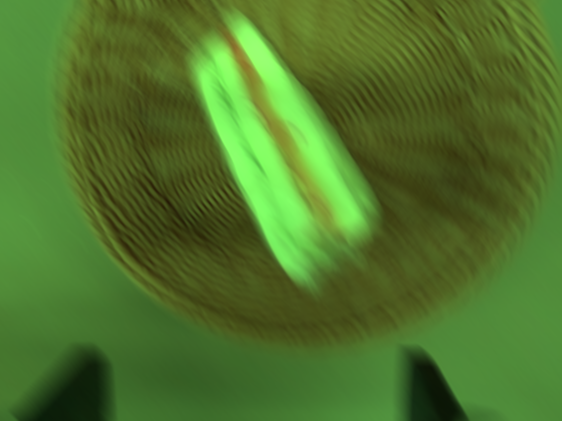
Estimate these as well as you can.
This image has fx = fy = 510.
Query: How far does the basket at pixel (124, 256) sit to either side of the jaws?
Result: Left 99 millimeters
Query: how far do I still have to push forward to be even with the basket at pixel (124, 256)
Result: Approx. 164 millimeters
